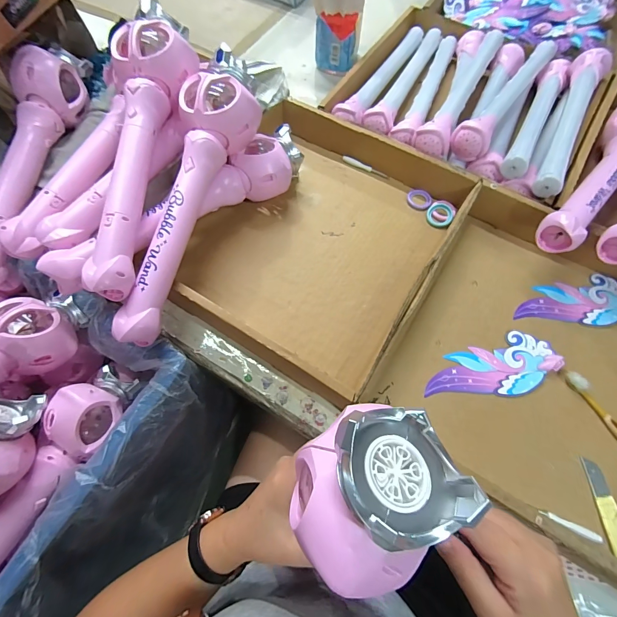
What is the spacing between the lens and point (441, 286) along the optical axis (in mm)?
459

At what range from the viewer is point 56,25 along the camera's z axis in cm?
50.4

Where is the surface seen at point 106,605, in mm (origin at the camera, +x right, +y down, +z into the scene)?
(-180, 264, 281)

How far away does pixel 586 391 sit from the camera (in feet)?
1.272

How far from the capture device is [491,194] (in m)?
0.477

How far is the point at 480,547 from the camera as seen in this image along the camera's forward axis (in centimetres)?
22.8

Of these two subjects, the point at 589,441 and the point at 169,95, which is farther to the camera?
the point at 169,95

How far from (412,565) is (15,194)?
1.922 feet

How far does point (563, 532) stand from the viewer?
0.974 feet

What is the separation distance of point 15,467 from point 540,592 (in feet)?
1.482

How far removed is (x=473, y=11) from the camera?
672mm

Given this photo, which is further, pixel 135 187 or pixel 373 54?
pixel 373 54

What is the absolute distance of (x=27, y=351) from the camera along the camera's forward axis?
36.8 centimetres

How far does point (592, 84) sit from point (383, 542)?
2.362 ft

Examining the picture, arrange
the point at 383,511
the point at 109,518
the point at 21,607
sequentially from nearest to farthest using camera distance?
the point at 383,511 → the point at 21,607 → the point at 109,518

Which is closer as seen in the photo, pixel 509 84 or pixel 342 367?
pixel 342 367

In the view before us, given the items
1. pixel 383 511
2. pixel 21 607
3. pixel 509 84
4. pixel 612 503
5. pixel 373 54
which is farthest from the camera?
pixel 373 54

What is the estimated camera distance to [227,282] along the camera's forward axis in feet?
1.498

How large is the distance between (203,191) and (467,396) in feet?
1.349

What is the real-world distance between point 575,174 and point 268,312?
1.566 ft

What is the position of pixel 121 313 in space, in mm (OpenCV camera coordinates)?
(-205, 6, 356)

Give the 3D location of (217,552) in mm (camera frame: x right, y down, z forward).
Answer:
(-75, 201, 262)

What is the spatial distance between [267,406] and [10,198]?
1.406ft
